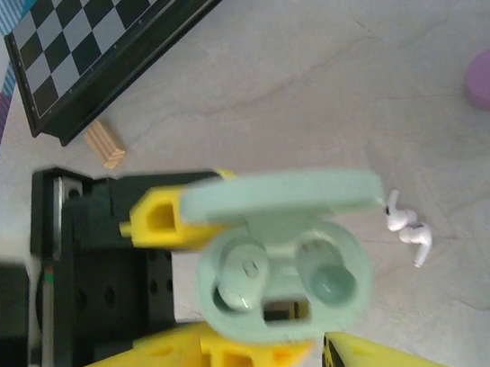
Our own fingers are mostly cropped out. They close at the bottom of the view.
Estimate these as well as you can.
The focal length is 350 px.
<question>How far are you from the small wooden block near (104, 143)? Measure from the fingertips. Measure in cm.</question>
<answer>about 39.3cm</answer>
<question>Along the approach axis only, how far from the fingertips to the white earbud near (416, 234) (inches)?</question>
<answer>about 6.4in</answer>
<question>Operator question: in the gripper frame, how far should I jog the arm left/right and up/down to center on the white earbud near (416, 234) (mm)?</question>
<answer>118mm to the right and 55mm down</answer>
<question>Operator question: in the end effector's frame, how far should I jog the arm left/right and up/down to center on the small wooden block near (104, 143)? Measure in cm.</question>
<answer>18.3cm to the left and 3.4cm down</answer>
